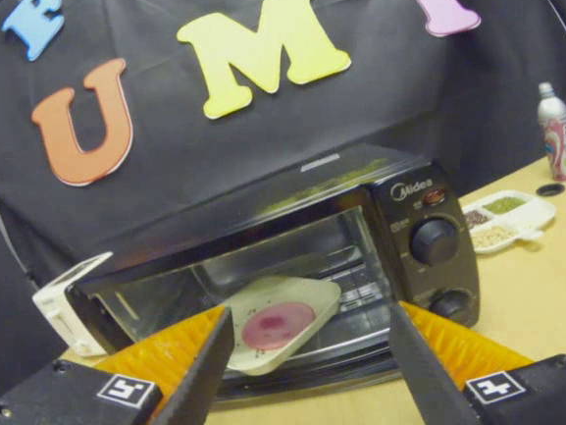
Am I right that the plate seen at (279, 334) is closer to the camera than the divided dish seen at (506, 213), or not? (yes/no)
Yes.
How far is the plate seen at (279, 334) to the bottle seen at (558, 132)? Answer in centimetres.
58.2 centimetres.
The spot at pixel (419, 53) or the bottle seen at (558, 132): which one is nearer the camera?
The bottle seen at (558, 132).
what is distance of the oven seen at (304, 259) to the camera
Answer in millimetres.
473 millimetres.
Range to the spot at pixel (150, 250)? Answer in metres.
0.288 metres.
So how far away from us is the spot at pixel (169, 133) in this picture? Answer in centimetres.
68.5 centimetres.
